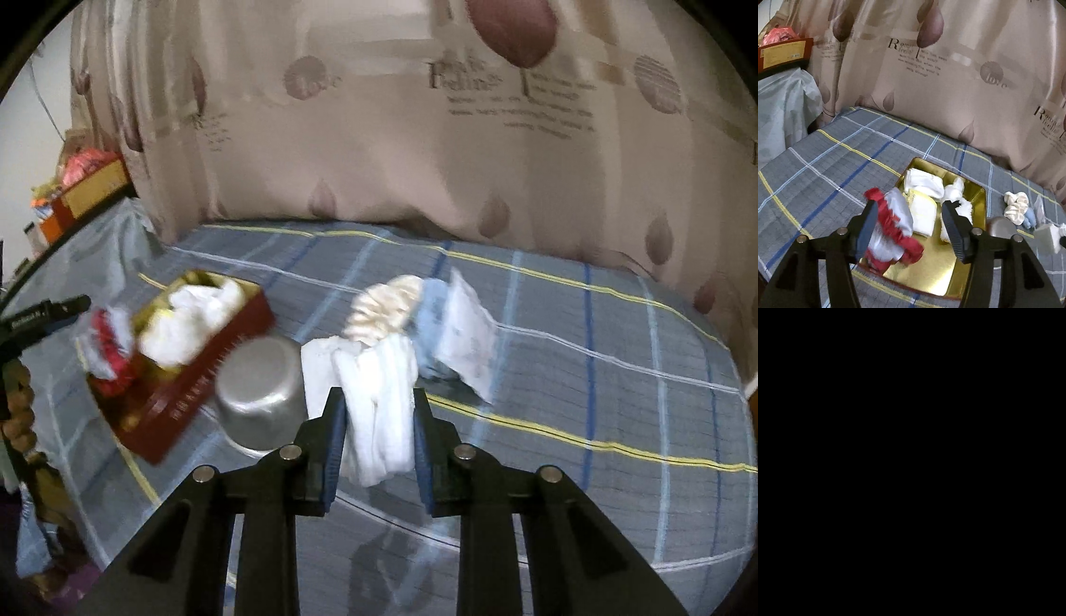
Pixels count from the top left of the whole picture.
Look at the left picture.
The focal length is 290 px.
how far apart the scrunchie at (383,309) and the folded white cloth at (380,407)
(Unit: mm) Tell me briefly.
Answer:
~164 mm
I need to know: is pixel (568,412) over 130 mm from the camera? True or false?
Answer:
True
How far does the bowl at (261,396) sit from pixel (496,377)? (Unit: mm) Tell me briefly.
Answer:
Approximately 205 mm.
